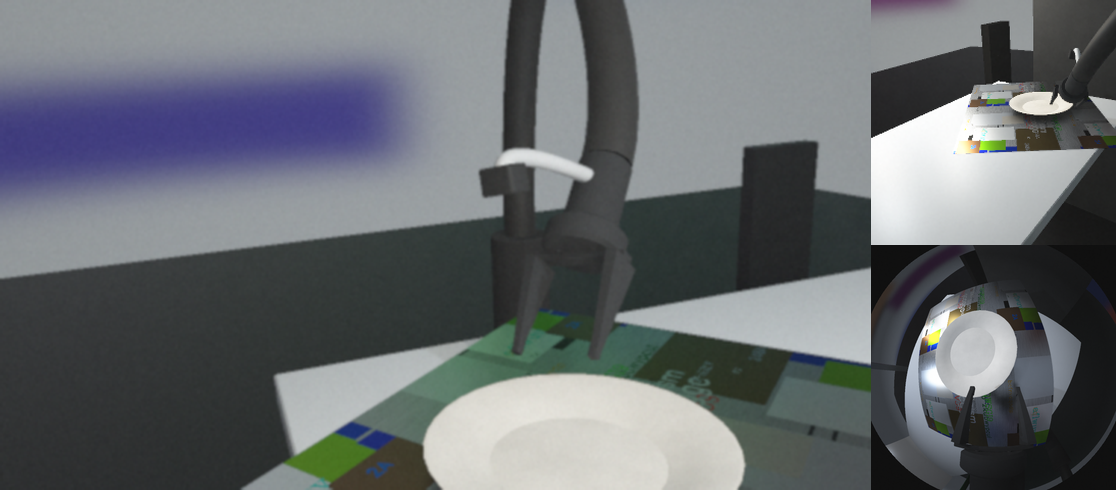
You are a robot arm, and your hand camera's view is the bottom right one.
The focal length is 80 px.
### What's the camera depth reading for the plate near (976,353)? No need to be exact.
7 inches.

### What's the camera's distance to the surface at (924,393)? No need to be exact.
9 inches.

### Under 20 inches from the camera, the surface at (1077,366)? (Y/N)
N.

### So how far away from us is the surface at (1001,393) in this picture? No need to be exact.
7 inches.

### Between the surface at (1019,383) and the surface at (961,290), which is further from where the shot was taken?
The surface at (961,290).

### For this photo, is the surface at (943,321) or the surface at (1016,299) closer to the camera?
The surface at (1016,299).

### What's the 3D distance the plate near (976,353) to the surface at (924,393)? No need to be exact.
10 inches.

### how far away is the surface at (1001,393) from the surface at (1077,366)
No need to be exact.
54 inches.

